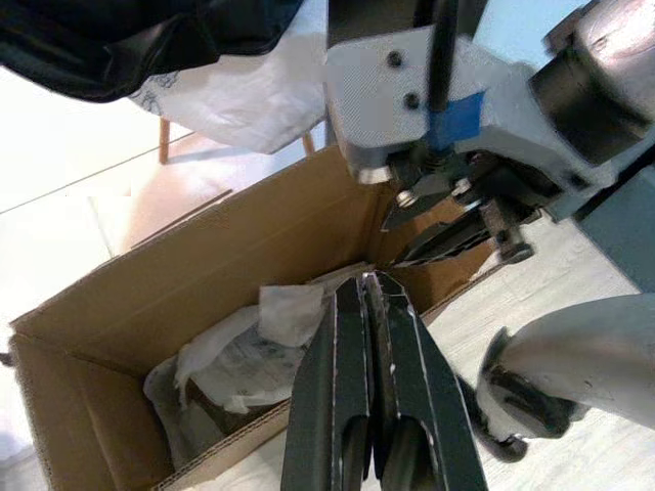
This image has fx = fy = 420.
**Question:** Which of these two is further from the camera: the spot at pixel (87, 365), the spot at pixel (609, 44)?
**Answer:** the spot at pixel (87, 365)

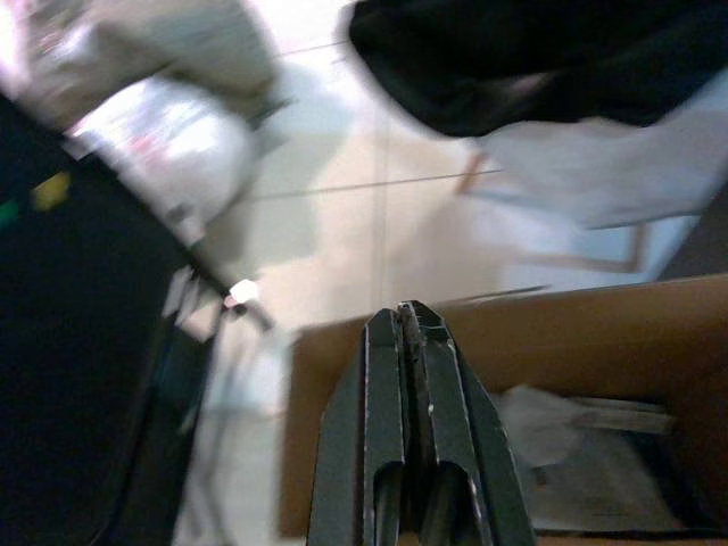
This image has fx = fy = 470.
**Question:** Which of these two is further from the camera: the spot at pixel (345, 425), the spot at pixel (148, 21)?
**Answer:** the spot at pixel (148, 21)

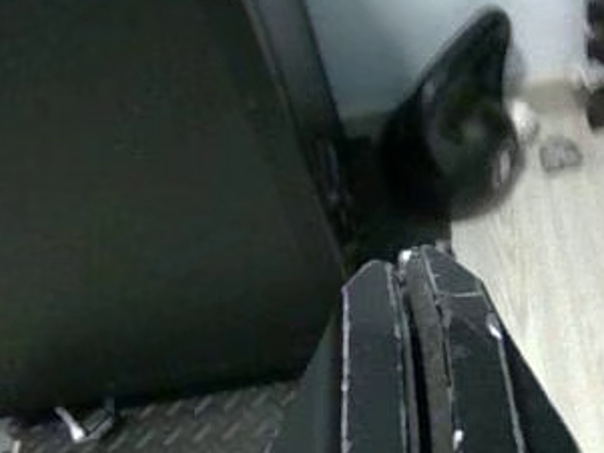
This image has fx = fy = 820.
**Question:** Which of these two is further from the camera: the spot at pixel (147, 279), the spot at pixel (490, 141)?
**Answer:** the spot at pixel (490, 141)

